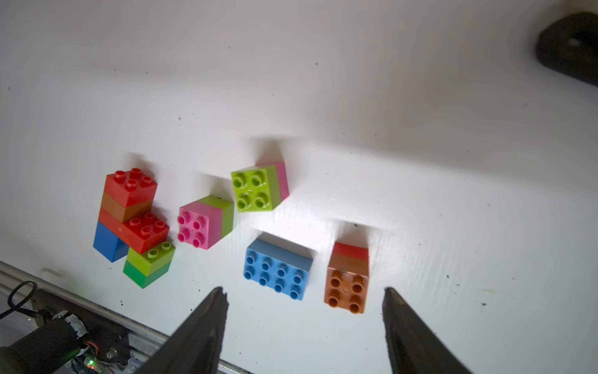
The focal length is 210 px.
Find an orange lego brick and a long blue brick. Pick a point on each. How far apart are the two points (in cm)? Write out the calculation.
Orange lego brick: at (123, 213), depth ~ 21.8 cm
Long blue brick: at (271, 261), depth ~ 19.3 cm
Offset across the image ~ 16.3 cm
Depth offset = 21.8 - 19.3 = 2.5 cm
Straight-line distance = sqrt(offset across the image**2 + depth offset**2) = sqrt(16.3**2 + 2.5**2) = 16.5 cm
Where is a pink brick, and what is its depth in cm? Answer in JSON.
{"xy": [200, 217], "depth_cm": 18.5}
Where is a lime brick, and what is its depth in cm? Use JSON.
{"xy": [148, 261], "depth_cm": 22.4}
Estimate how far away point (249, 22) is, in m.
0.173
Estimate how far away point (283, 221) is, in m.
0.203
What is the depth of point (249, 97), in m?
0.186
